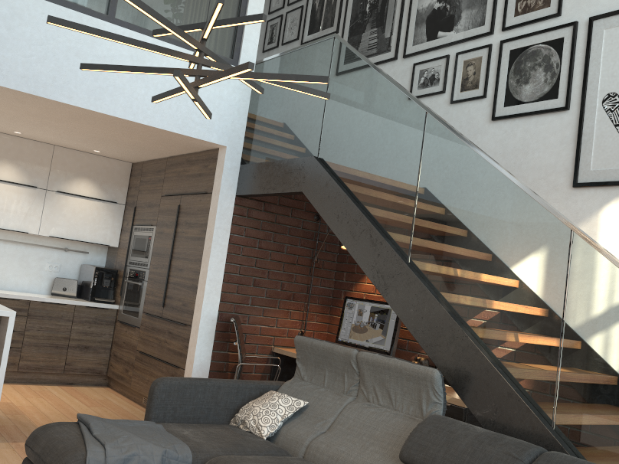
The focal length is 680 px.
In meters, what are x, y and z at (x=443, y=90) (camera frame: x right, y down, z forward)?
(1.12, -1.18, 5.71)

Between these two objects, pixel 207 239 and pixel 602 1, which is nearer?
pixel 602 1

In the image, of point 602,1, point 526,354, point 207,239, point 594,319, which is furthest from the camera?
point 207,239

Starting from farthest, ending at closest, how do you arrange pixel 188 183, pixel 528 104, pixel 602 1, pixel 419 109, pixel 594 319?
1. pixel 188 183
2. pixel 528 104
3. pixel 602 1
4. pixel 419 109
5. pixel 594 319

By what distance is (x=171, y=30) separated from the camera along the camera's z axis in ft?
8.25

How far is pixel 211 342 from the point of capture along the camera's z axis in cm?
570

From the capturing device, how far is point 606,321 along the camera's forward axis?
3.10 metres

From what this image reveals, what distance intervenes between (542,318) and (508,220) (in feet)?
1.78

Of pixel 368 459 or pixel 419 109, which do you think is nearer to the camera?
pixel 368 459

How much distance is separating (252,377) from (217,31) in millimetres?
3004

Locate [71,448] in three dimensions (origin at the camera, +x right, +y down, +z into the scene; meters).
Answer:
(-1.12, 1.02, 3.19)

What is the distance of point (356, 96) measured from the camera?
477cm

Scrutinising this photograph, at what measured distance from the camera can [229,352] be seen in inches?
229

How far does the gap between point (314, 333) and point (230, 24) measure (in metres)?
4.11

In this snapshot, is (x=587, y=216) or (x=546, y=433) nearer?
(x=546, y=433)

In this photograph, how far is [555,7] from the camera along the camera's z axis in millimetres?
4956

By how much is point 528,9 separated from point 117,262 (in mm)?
4742

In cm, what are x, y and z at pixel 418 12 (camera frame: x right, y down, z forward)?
(98, -197, 611)

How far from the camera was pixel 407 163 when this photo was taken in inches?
168

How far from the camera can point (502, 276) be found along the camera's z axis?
11.7 ft

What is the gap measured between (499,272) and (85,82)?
3.31 meters

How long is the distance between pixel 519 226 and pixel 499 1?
262cm

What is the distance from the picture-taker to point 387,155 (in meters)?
4.42
